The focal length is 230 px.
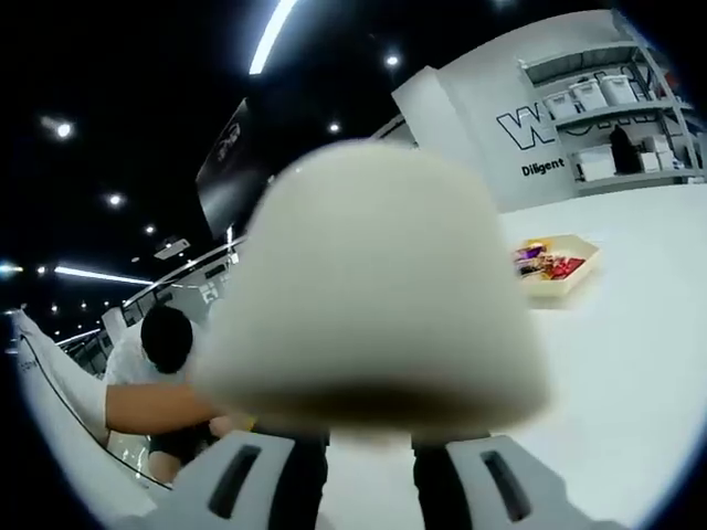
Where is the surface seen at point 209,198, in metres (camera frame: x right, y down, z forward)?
(-0.727, -0.367, 0.848)

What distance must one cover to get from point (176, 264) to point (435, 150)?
5551mm

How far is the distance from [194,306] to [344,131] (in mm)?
4783

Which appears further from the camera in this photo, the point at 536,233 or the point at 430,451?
the point at 536,233

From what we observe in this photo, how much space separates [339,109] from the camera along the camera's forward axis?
8.782 ft

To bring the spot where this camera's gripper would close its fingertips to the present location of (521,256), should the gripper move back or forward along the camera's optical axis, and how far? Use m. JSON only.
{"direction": "forward", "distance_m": 0.200}

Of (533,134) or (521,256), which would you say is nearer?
(521,256)

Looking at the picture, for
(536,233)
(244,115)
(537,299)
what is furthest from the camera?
(244,115)

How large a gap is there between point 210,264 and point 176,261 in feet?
2.984

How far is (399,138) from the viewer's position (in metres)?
3.222

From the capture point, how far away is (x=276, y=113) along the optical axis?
2.263 meters

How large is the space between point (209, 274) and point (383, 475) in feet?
18.513

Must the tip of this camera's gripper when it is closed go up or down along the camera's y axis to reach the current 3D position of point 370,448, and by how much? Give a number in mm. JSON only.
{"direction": "down", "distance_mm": 92}

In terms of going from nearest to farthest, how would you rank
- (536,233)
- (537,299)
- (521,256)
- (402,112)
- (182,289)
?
(537,299) → (521,256) → (536,233) → (402,112) → (182,289)

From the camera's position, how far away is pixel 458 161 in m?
2.205

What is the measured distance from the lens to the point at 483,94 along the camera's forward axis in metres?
1.749

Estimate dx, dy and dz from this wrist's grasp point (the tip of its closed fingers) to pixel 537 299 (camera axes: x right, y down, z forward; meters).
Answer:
(0.213, -0.026, 0.118)

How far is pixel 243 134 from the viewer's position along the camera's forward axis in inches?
23.64

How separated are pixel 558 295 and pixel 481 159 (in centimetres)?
245.9

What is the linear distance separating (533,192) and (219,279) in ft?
19.361

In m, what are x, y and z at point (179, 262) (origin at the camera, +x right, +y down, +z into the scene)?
(-4.282, -0.353, 4.039)

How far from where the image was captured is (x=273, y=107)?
2125 mm

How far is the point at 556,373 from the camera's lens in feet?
0.455

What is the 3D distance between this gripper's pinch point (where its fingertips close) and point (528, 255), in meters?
0.331

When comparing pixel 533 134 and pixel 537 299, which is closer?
pixel 537 299

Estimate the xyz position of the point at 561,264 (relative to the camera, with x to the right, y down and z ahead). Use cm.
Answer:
(26.8, -1.8, 23.7)

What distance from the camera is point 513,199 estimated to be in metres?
2.145
